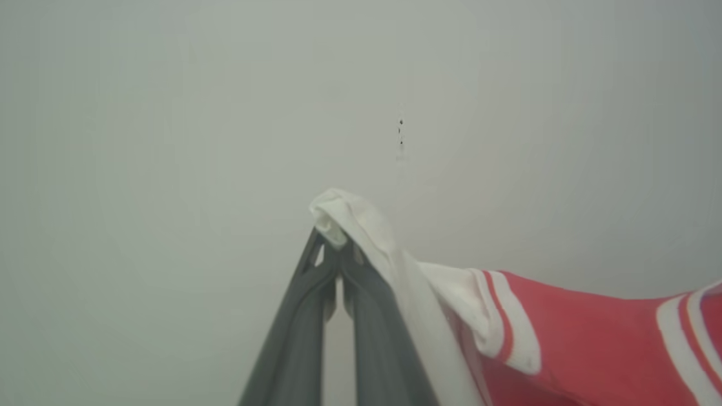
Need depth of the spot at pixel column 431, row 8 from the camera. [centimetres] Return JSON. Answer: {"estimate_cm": 39.6}
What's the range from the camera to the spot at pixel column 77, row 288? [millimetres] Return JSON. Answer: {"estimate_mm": 388}
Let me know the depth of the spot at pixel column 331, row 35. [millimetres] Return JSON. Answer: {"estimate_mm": 386}
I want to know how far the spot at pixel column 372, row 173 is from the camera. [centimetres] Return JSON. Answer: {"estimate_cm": 41.3}
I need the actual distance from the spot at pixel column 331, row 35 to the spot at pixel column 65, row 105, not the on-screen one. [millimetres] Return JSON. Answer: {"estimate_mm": 335}
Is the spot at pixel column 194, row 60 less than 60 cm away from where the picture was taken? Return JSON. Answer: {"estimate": true}
